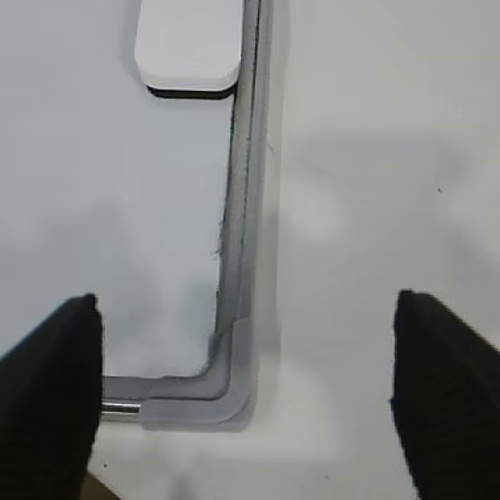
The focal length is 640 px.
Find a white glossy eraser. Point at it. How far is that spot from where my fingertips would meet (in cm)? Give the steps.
Where the fingertips would meet: pixel (245, 336), depth ≈ 12.1 cm
White glossy eraser: pixel (188, 41), depth ≈ 37.2 cm
Forward = object depth - fingertip depth = 37.2 - 12.1 = 25.1 cm
Right of the fingertips ≈ -3.5 cm
Down from the fingertips ≈ -11.7 cm
Straight-line distance = √(forward² + right² + down²) = √(25.1² + (-3.5)² + (-11.7)²) = 27.9 cm
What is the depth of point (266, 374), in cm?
31.1
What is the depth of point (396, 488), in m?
0.286
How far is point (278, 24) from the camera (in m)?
0.434
